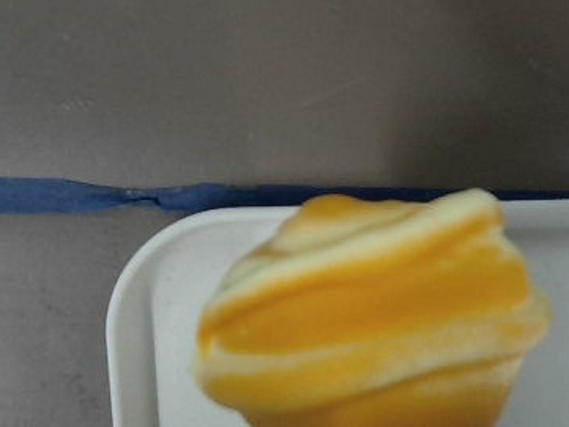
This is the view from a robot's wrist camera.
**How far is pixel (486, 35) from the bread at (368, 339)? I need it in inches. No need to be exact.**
4 in.

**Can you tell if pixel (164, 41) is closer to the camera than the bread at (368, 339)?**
No.

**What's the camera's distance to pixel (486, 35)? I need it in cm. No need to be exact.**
19 cm.

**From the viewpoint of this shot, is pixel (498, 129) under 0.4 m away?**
Yes.

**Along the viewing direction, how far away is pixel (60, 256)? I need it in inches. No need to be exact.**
8 in.

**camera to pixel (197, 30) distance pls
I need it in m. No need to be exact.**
0.20 m.

